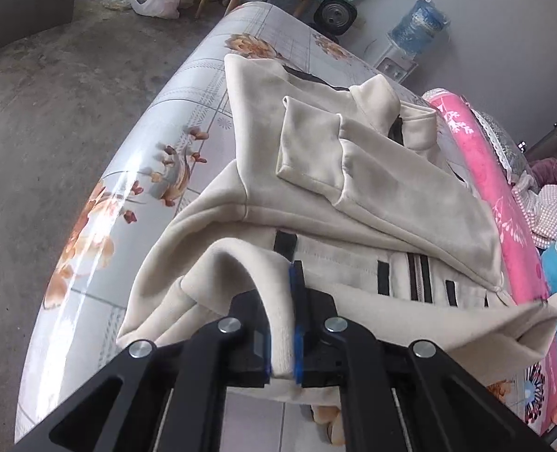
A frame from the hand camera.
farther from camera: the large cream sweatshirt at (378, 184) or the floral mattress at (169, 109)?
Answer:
the large cream sweatshirt
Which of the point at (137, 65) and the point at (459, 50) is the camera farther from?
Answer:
the point at (459, 50)
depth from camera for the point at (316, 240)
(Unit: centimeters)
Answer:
23.3 centimetres
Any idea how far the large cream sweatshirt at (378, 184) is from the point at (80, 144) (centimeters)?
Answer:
77.4 centimetres
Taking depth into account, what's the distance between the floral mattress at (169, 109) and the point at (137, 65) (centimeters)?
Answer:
91.1 centimetres
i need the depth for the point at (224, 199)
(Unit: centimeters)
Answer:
19.2 centimetres
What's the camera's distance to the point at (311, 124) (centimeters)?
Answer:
28.0 centimetres
